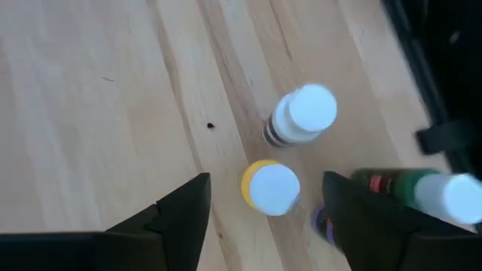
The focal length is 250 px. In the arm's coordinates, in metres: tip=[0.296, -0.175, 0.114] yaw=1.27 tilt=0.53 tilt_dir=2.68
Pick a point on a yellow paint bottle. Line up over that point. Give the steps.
Yellow paint bottle: at (269, 187)
Spot straight below the gripper: (259, 180)
Offset right in the image ≈ 0.005 m
Offset up in the image ≈ -0.003 m
Image right, in the arm's axes = (cos(yaw), sin(yaw)) = (cos(1.27), sin(1.27)) = (0.296, 0.955)
Image up, in the arm's axes = (-sin(yaw), cos(yaw)) = (-0.955, 0.296)
Move = offset right * image right + offset up * image up = 0.005 * (0.296, 0.955) + (-0.003) * (-0.955, 0.296) = (0.004, 0.004) m
Target = tip + move = (0.296, -0.175) + (0.004, 0.004) = (0.300, -0.171) m
Distance to move = sqrt(0.004^2 + 0.004^2) = 0.006 m
Lined up already (within 0.02 m)? 0.006 < 0.02, so yes
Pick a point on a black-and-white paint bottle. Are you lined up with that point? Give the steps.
Black-and-white paint bottle: at (297, 117)
Spot straight below the gripper: (259, 180)
Offset right in the image ≈ 0.020 m
Offset up in the image ≈ 0.033 m
Image right, in the arm's axes = (cos(yaw), sin(yaw)) = (cos(1.27), sin(1.27)) = (0.296, 0.955)
Image up, in the arm's axes = (-sin(yaw), cos(yaw)) = (-0.955, 0.296)
Move = offset right * image right + offset up * image up = 0.020 * (0.296, 0.955) + 0.033 * (-0.955, 0.296) = (-0.026, 0.029) m
Target = tip + move = (0.296, -0.175) + (-0.026, 0.029) = (0.270, -0.146) m
Distance to move = sqrt((-0.026)^2 + 0.029^2) = 0.039 m
Lined up (within 0.02 m)? 0.039 >= 0.02, so no
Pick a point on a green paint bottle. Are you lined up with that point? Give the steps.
Green paint bottle: at (418, 187)
Spot straight below the gripper: (259, 180)
Offset right in the image ≈ 0.099 m
Offset up in the image ≈ -0.005 m
Image right, in the arm's axes = (cos(yaw), sin(yaw)) = (cos(1.27), sin(1.27)) = (0.296, 0.955)
Image up, in the arm's axes = (-sin(yaw), cos(yaw)) = (-0.955, 0.296)
Move = offset right * image right + offset up * image up = 0.099 * (0.296, 0.955) + (-0.005) * (-0.955, 0.296) = (0.034, 0.093) m
Target = tip + move = (0.296, -0.175) + (0.034, 0.093) = (0.330, -0.082) m
Distance to move = sqrt(0.034^2 + 0.093^2) = 0.099 m
Lined up (within 0.02 m)? 0.099 >= 0.02, so no
